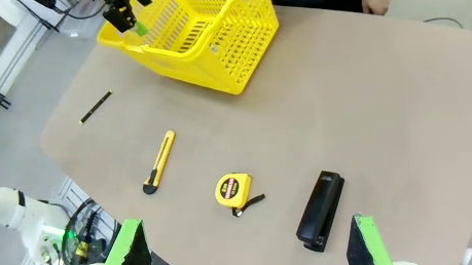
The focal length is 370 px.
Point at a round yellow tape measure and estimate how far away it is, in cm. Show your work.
Location: (233, 187)
Edge pixels: (225, 176), (247, 207)
Apparent size = √((247 − 225)² + (207 − 176)²) = 38 px
True size ≈ 6.8 cm
Depth = focal length × true size / apparent size = 370 × 6.8 / 38 = 66.2 cm
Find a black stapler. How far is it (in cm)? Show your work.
Location: (316, 223)
Edge pixels: (308, 248), (331, 172)
Apparent size = √((331 − 308)² + (248 − 172)²) = 79 px
True size ≈ 11.7 cm
Depth = focal length × true size / apparent size = 370 × 11.7 / 79 = 54.8 cm
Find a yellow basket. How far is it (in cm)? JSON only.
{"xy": [219, 50], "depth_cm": 65.3}
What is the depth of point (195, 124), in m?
0.78
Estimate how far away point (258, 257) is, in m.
0.57
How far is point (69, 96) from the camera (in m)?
1.13
